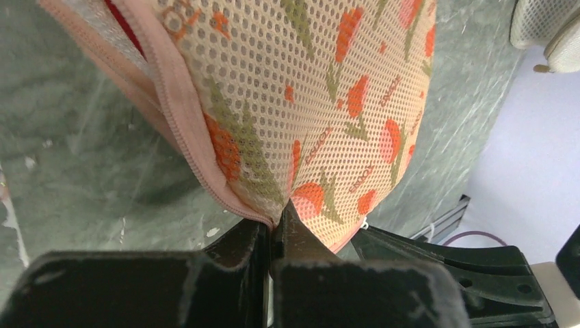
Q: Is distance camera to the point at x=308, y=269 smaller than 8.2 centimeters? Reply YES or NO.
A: YES.
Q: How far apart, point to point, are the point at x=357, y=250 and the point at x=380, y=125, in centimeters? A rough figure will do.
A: 10 centimeters.
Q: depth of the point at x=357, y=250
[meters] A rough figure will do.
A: 0.22 meters.
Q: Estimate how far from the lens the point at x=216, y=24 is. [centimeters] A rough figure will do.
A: 9 centimeters.
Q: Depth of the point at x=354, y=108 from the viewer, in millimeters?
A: 158 millimeters.
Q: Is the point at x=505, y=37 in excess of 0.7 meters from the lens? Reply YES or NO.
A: NO.
